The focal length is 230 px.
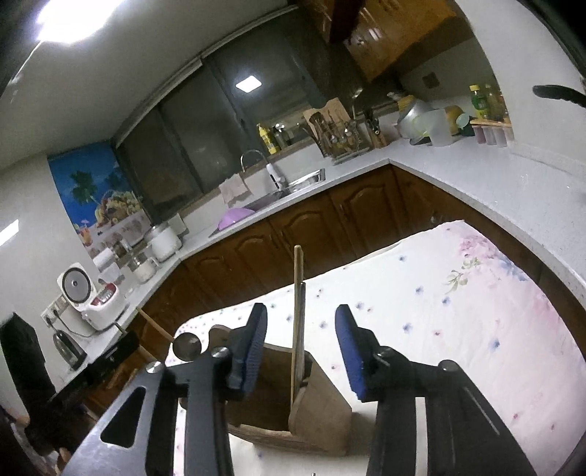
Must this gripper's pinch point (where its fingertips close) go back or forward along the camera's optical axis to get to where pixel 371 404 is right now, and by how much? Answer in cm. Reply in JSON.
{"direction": "forward", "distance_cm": 8.7}

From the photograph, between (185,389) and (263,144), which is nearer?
(185,389)

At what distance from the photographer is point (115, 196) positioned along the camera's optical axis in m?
1.62

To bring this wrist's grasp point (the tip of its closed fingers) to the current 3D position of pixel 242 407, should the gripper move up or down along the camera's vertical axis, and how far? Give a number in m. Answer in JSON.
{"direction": "down", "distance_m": 0.106}

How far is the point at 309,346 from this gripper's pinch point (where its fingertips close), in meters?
0.25

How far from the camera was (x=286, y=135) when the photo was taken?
5.098 ft

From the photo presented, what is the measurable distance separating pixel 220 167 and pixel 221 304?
3.761 ft

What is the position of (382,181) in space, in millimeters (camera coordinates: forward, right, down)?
(1043, 428, -350)

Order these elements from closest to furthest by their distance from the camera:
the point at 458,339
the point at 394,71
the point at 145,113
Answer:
the point at 458,339
the point at 394,71
the point at 145,113

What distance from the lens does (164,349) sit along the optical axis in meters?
1.02

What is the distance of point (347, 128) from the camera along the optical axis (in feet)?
4.09

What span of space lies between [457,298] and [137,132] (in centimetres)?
266.6

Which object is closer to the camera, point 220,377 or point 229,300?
point 220,377

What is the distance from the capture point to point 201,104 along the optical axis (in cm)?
153.6

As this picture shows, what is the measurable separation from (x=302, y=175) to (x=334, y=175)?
0.49m

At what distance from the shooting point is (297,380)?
0.498ft

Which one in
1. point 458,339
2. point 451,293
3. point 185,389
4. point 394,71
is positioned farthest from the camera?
point 394,71

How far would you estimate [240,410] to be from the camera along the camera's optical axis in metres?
0.16

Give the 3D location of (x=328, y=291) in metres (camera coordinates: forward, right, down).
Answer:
(0.437, 0.061, 0.078)

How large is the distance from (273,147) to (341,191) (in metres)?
0.74

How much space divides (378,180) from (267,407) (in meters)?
1.09

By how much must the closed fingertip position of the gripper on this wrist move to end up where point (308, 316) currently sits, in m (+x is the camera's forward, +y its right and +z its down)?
(0.279, 0.020, 0.084)

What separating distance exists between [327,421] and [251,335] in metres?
0.14

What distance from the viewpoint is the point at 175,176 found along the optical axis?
1.86 m

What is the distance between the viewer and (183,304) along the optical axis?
1299 mm

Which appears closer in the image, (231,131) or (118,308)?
(118,308)

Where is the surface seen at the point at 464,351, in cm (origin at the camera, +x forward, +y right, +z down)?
(20.2, 20.6, 12.4)
